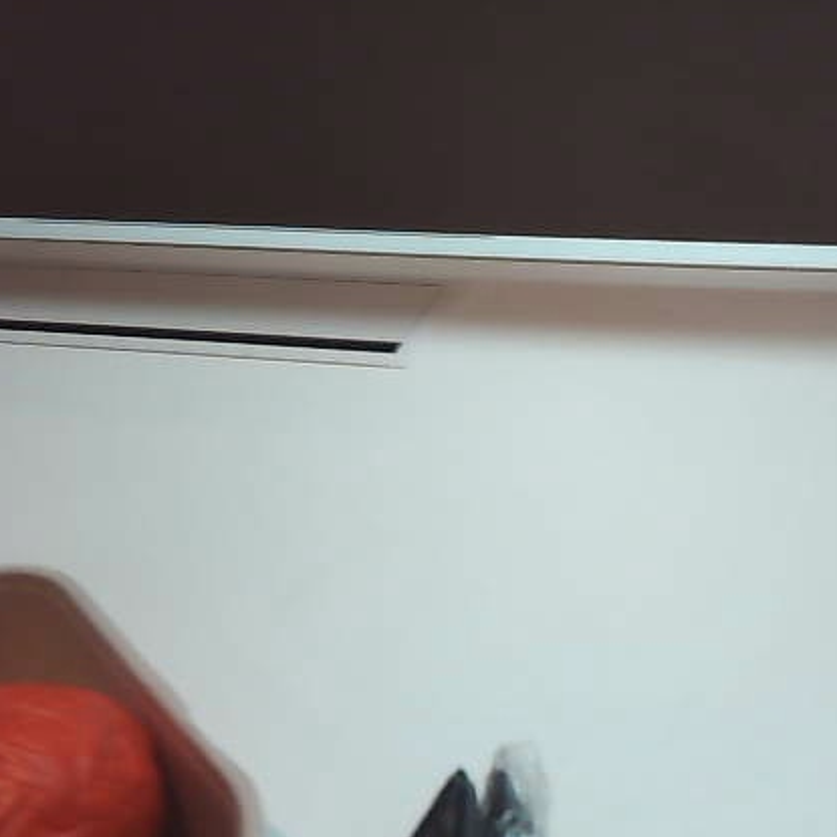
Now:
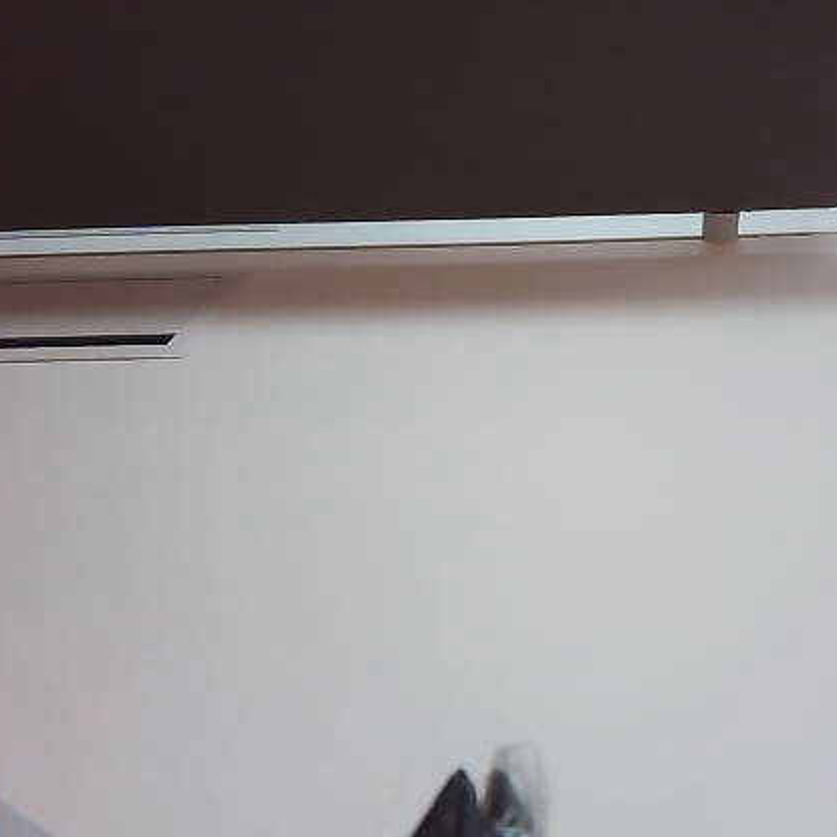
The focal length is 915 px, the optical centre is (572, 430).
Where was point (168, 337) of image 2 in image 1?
[394, 345]
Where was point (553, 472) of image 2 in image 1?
[762, 529]
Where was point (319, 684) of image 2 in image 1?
[533, 727]
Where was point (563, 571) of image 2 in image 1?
[772, 640]
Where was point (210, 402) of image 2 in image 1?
[431, 416]
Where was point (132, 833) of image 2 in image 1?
out of view
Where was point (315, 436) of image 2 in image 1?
[528, 463]
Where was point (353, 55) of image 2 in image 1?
[589, 81]
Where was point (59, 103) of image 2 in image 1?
[312, 116]
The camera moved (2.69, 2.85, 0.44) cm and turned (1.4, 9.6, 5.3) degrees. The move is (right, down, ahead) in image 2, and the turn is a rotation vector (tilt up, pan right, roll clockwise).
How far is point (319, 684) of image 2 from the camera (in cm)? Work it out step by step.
In image 1: (533, 727)
Lens distortion: small
Corrected for the turn = (533, 727) rotated by (-1.4, -9.6, -5.3) degrees = (406, 767)
Disparity in x = 406 − 319 = 87 px
Pixels from centre = 406 − 572 = -166 px
Depth = (focal length × move right − pixels from centre × move ahead) / disparity = (915 × 2.69 − (-166) × 0.44) / 87 = (2461.35 − (-73.04)) / 87 = 2534.39 / 87 = 29.1 cm
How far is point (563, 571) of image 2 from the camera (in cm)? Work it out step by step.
In image 1: (772, 640)
Lens distortion: small
Corrected for the turn = (772, 640) rotated by (-1.4, -9.6, -5.3) degrees = (636, 646)
Disparity in y = 646 − 571 = 75 px
Pixels from centre = 646 − 430 = 216 px
Depth = (focal length × move down − pixels from centre × move ahead) / disparity = (915 × 2.85 − 216 × 0.44) / 75 = (2607.75 − 95.04) / 75 = 2512.71 / 75 = 33.5 cm
